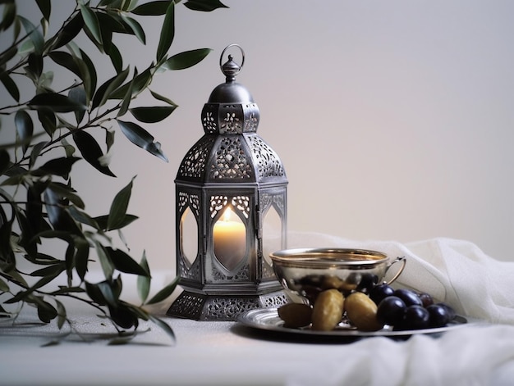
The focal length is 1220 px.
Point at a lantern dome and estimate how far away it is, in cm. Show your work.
Position in the image: (229, 138)
Edges: (229, 55), (232, 181)
Span in pixels = sqrt((232 - 229)^2 + (181 - 55)^2) = 126 px
Real span ≈ 12.1 cm
Distance from the camera = focal length * real span / span in pixels = 1220 * 12.1 / 126 = 117.2 cm
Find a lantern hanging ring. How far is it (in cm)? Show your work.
Position in the image: (231, 58)
Edges: (232, 74), (233, 43)
Span in pixels = sqrt((233 - 232)^2 + (74 - 43)^2) = 31 px
Real span ≈ 3.1 cm
Distance from the camera = focal length * real span / span in pixels = 1220 * 3.1 / 31 = 122.0 cm
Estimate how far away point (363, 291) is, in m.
1.09
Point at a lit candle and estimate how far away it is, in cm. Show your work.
Position in the image: (229, 240)
Edges: (227, 207), (231, 269)
Span in pixels = sqrt((231 - 227)^2 + (269 - 207)^2) = 62 px
Real span ≈ 5.8 cm
Distance from the camera = focal length * real span / span in pixels = 1220 * 5.8 / 62 = 114.1 cm
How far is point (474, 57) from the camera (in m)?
1.59
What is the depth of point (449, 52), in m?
1.59
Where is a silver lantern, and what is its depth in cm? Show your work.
Position in the image: (229, 209)
Edges: (224, 320), (236, 47)
Span in pixels = sqrt((236 - 224)^2 + (320 - 47)^2) = 273 px
Real span ≈ 25.9 cm
Distance from the camera = focal length * real span / span in pixels = 1220 * 25.9 / 273 = 115.7 cm
